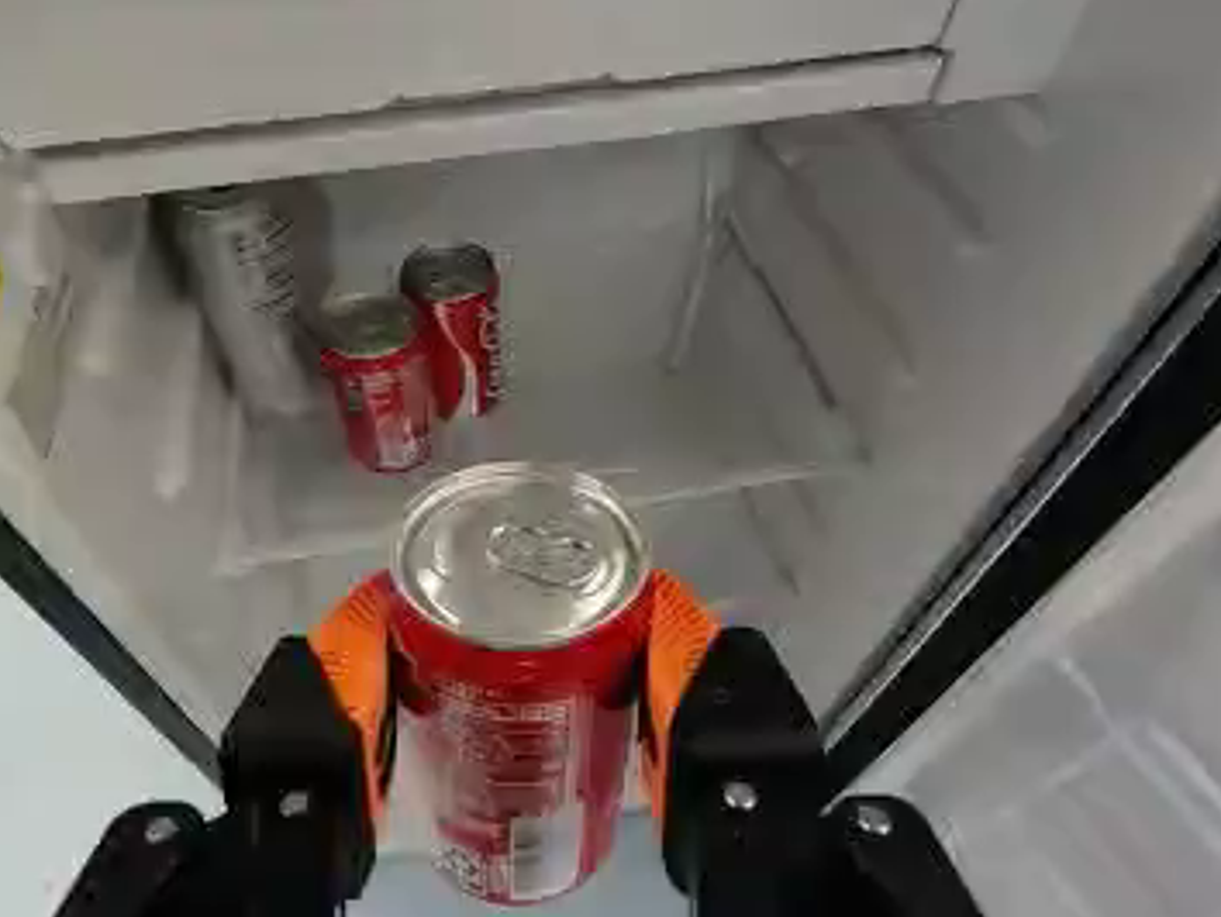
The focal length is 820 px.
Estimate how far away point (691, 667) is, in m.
0.16
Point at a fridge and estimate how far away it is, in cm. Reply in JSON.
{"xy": [936, 77], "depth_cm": 31.6}
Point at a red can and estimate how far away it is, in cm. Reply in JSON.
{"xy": [367, 336], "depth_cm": 43.9}
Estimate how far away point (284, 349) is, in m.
0.49
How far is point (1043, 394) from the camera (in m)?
0.35
